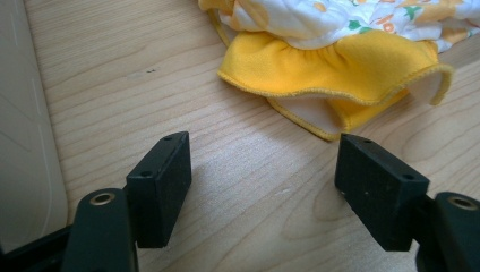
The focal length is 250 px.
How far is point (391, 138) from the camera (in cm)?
11.7
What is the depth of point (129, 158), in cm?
11.1
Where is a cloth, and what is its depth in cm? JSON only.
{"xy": [317, 56], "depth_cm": 11.6}
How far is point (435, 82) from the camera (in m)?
0.089
